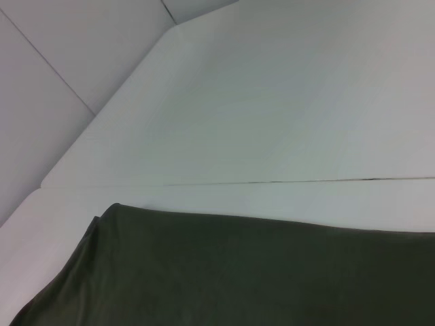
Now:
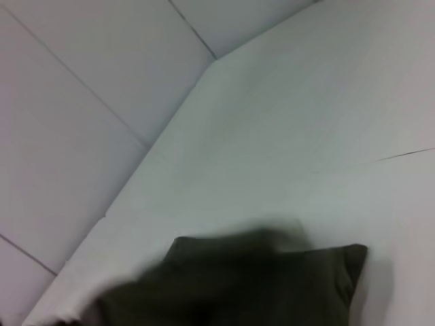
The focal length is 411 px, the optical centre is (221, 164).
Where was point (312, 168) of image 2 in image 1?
[270, 174]
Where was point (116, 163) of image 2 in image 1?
[56, 128]
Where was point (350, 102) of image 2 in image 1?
[315, 105]
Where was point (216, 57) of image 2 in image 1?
[176, 22]
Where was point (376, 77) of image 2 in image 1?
[345, 82]
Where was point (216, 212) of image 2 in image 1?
[164, 205]
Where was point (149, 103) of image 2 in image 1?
[98, 65]
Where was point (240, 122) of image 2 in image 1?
[197, 104]
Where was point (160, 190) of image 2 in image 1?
[104, 167]
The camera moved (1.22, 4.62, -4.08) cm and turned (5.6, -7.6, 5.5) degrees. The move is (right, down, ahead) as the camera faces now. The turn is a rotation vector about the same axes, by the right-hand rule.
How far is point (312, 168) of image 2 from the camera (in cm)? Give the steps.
In image 1: (270, 174)
Lens distortion: small
With the camera's turn undone = (270, 174) rotated by (-5.6, 7.6, -5.5) degrees = (330, 208)
Parallax in y = 208 − 168 = 40 px
Pixels from centre = 208 − 164 = 44 px
Depth = (focal length × move down − pixels from centre × move ahead) ÷ parallax = (411 × 4.62 − 44 × (-4.08)) ÷ 40 = (1898.82 − (-179.52)) ÷ 40 = 2078.34 ÷ 40 = 52.0 cm
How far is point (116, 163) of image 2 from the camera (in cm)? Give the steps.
In image 1: (56, 128)
Lens distortion: small
With the camera's turn undone = (56, 128) rotated by (-5.6, 7.6, -5.5) degrees = (116, 182)
Parallax in y = 182 − 163 = 19 px
Pixels from centre = 182 − 164 = 18 px
Depth = (focal length × move down − pixels from centre × move ahead) ÷ parallax = (411 × 4.62 − 18 × (-4.08)) ÷ 19 = (1898.82 − (-73.44)) ÷ 19 = 1972.26 ÷ 19 = 103.8 cm
